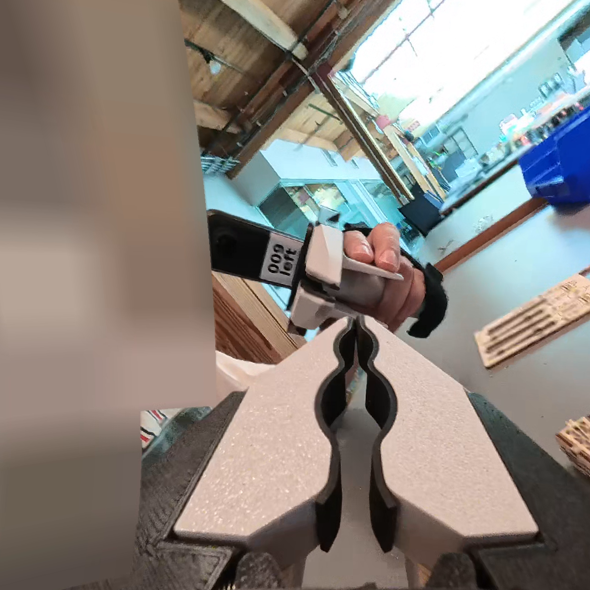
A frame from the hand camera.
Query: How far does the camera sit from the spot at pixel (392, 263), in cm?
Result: 22.6 centimetres.
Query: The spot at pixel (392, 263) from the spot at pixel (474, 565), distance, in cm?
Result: 18.9 centimetres.
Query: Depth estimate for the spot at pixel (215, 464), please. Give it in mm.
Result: 75 millimetres.
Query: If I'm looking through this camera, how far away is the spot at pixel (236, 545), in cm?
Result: 5.9 centimetres.
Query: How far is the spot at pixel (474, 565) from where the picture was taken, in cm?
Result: 5.0 centimetres.
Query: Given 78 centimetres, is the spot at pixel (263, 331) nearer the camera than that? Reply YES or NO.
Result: NO.
